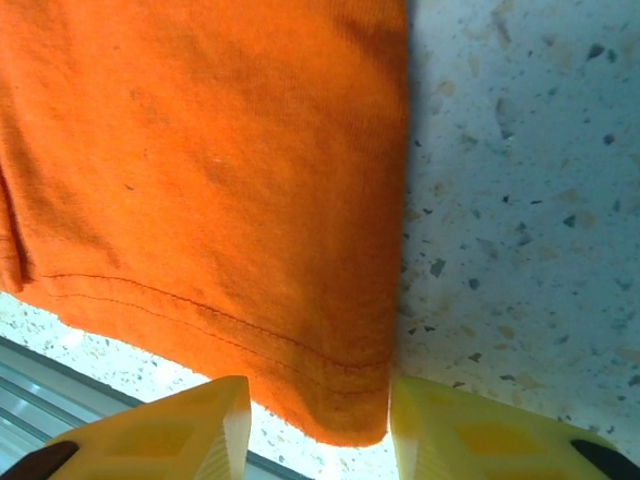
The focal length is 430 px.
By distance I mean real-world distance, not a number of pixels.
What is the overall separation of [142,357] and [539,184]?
136 millimetres

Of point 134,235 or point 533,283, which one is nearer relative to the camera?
point 533,283

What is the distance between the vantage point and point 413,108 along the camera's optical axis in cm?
7.4

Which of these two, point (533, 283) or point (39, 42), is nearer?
point (533, 283)

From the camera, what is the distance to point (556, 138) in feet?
0.218

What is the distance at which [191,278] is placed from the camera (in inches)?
4.40

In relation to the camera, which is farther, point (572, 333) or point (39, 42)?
point (39, 42)

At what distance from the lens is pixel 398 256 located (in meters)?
0.085

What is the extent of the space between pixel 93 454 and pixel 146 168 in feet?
0.222

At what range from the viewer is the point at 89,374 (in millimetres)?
174

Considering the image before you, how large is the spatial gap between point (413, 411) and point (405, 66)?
0.059 m

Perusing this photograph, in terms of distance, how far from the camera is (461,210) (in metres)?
0.077

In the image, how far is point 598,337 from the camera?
0.244 ft

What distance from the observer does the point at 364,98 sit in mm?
74

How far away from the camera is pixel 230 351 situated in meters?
0.112

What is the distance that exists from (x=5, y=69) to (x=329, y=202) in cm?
9.6

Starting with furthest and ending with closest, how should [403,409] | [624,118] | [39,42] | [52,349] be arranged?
[52,349] → [39,42] → [403,409] → [624,118]

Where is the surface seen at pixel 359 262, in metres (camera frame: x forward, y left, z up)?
(0.086, -0.008, -0.004)

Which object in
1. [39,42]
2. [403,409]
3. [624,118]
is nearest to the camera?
[624,118]

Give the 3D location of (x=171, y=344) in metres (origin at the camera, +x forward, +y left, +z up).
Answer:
(0.122, 0.043, -0.030)

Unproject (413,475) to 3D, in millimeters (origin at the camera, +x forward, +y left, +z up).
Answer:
(76, -17, -42)

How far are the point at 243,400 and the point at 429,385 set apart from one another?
0.037 metres
